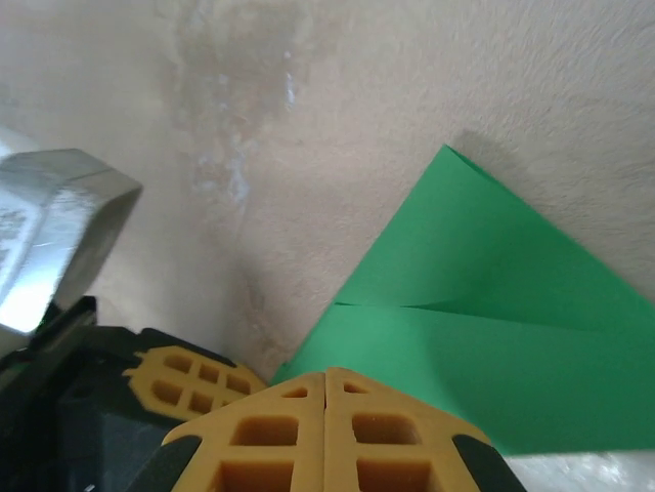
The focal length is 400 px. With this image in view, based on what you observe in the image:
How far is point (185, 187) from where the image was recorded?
7.29 inches

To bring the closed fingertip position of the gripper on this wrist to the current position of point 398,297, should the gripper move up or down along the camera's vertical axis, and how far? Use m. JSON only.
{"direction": "up", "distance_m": 0.018}

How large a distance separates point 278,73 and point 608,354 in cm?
12.6

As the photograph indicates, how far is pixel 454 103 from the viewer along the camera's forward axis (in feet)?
0.336

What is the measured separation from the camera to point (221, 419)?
0.226 ft

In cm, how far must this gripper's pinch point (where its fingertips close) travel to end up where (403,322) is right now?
3.4

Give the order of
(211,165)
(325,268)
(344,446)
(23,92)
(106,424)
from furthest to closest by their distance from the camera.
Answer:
(23,92)
(211,165)
(325,268)
(106,424)
(344,446)

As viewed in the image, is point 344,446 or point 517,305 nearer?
point 344,446

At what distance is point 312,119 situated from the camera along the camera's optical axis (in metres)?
0.133

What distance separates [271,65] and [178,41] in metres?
0.063

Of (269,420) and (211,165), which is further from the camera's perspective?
(211,165)

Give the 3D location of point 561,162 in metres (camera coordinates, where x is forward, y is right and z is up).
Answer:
(0.089, 0.052, 0.018)

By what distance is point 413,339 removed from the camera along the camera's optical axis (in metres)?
0.116

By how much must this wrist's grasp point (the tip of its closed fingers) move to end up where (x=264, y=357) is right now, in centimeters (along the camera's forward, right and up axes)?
(6.9, -2.5, -1.2)

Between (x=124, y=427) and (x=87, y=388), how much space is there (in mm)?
19

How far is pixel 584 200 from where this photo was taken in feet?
0.285

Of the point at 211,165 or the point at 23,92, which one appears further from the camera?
the point at 23,92

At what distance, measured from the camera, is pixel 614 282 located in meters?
0.084

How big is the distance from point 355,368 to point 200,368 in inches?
2.33

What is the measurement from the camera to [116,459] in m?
0.113

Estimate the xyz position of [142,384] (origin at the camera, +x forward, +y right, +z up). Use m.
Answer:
(0.126, -0.058, -0.045)

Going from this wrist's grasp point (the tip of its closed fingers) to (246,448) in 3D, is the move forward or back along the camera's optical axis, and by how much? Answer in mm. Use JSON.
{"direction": "back", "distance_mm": 33}

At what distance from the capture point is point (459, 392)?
109mm

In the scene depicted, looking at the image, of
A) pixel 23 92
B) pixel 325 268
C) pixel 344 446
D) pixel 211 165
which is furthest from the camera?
pixel 23 92

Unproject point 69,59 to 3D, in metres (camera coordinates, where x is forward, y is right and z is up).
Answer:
(0.254, -0.163, 0.117)

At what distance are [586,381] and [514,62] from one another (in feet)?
0.242

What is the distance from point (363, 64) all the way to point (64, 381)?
0.433 feet
